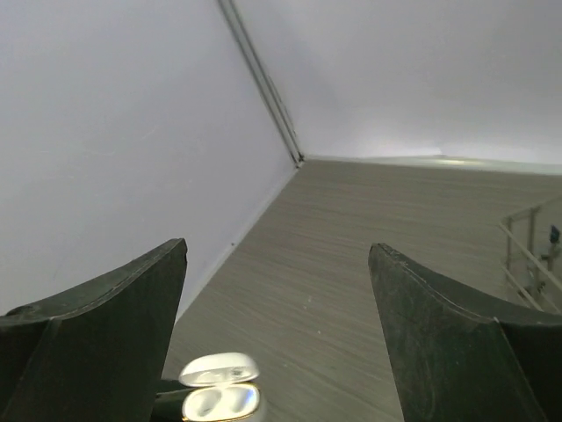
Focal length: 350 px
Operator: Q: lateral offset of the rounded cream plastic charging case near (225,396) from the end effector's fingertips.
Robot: The side-to-side move that centers the gripper on the rounded cream plastic charging case near (225,396) is 3 cm to the left.
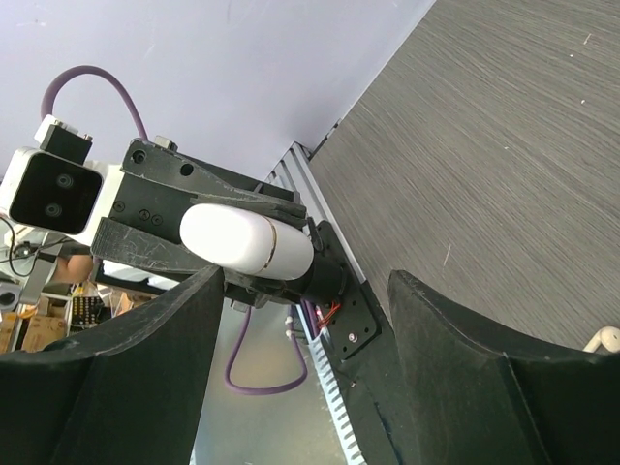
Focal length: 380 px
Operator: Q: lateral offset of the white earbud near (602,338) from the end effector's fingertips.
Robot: The side-to-side move that centers the gripper on the white earbud near (602,338) is 21 cm to the right.
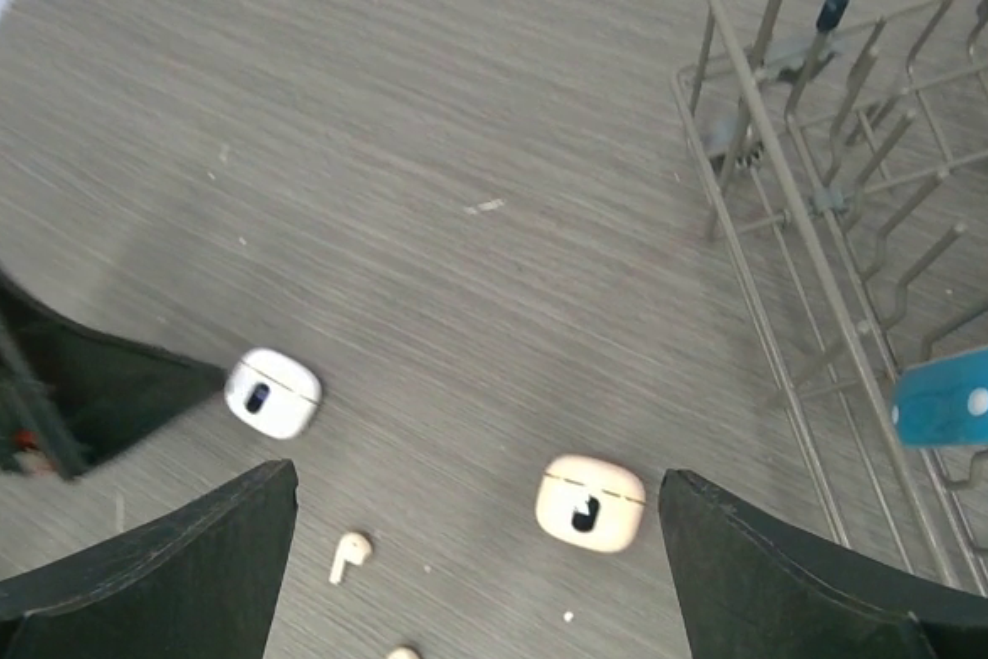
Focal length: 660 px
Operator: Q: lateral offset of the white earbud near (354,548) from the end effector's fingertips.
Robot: The side-to-side move that centers the gripper on the white earbud near (354,548) is 7 cm to the left.
